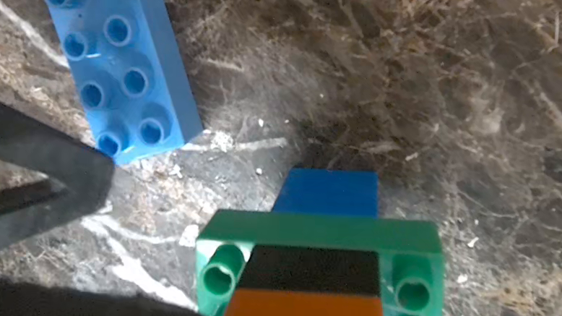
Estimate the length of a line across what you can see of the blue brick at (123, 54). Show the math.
Real size ≈ 3.6 cm
Edges: (72, 72), (175, 38)
Size in pixels = √((175 − 72)² + (72 − 38)²) = 108 px
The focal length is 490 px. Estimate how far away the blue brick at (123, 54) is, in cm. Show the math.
Distance from the camera = focal length × real size ÷ size in pixels = 490 × 3.6 ÷ 108 = 16.3 cm
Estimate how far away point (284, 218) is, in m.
0.13
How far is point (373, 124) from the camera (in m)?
0.17
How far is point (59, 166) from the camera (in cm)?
13.3
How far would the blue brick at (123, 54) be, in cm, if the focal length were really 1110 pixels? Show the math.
Distance from the camera = focal length × real size ÷ size in pixels = 1110 × 3.6 ÷ 108 = 37.0 cm
